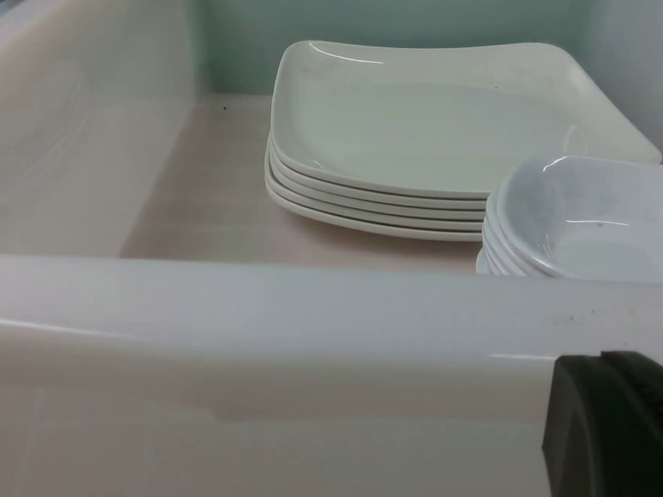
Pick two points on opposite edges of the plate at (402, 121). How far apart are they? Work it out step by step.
Physical size ≈ 23.5 cm
Edge pixels: (271, 119), (629, 122)
Size in pixels = √((629 − 271)² + (122 − 119)²) = 358 px
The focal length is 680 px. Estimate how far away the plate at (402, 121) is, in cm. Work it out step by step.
Depth = focal length × physical size ÷ size in pixels = 680 × 23.5 ÷ 358 = 44.6 cm
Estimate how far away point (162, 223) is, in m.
0.42
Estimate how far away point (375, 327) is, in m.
0.13
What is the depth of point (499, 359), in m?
0.13
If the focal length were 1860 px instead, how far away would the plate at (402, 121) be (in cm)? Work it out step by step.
Depth = focal length × physical size ÷ size in pixels = 1860 × 23.5 ÷ 358 = 122.1 cm
